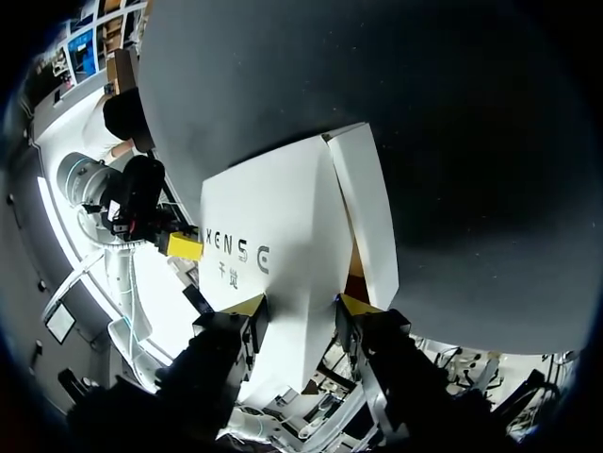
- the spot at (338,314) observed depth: 0.10 metres
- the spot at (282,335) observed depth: 0.11 metres
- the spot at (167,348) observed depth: 2.42 metres
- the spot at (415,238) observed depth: 0.12 metres
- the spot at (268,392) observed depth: 3.48 metres
